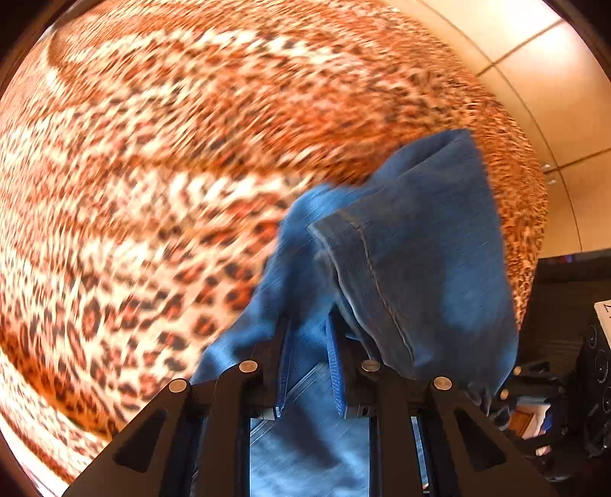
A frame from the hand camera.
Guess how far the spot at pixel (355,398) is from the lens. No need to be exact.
67 millimeters

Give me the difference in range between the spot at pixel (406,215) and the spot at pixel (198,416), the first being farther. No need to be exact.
64 millimeters

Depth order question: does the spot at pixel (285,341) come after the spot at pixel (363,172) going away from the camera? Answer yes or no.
no

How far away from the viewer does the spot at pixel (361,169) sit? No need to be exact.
151 millimeters

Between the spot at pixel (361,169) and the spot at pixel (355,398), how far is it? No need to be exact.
138 millimeters

